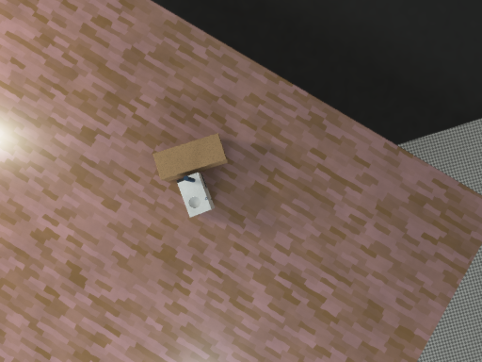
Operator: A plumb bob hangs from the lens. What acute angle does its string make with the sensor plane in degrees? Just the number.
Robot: 87
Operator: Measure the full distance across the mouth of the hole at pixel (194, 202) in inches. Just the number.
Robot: 0.7
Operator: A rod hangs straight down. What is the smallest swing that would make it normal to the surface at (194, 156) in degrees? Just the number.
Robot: 0
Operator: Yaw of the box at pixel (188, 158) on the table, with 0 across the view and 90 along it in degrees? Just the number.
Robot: 18
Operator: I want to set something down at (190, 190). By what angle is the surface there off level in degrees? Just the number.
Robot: 0
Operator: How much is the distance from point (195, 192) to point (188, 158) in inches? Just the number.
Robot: 2.2
